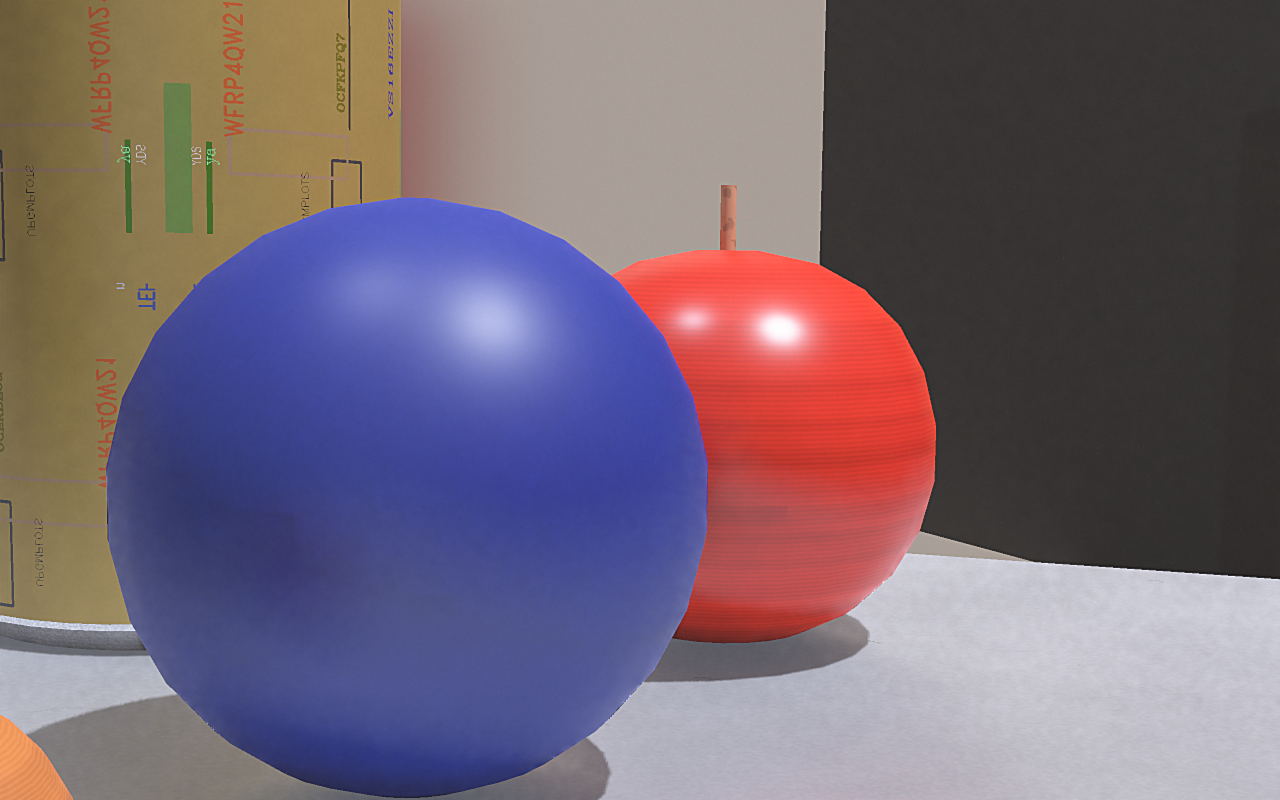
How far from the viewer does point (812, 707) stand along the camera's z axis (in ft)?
0.688

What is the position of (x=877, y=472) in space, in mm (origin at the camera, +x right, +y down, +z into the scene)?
(34, 10, 221)

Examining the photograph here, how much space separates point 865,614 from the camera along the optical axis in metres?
0.264

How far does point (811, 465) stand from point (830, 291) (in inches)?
1.13

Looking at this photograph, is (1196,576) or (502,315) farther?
(1196,576)

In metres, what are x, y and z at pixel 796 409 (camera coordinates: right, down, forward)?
(0.022, 0.001, 0.215)

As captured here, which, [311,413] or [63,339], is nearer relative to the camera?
[311,413]

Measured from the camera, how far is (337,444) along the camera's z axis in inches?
5.64

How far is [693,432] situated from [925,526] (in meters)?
5.082

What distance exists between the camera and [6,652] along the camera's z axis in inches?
9.13

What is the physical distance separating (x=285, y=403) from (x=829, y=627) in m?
0.132

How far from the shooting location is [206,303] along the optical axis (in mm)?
157

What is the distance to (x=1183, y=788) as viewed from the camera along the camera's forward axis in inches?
7.08

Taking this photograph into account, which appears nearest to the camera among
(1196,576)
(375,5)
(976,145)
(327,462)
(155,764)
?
(327,462)

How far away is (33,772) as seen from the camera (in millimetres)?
110

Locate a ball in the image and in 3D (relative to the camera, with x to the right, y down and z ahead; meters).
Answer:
(407, 498), at (-0.021, 0.009, 0.143)

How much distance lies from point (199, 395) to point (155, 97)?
3.51 inches

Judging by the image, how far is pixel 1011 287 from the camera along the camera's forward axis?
4.730 m
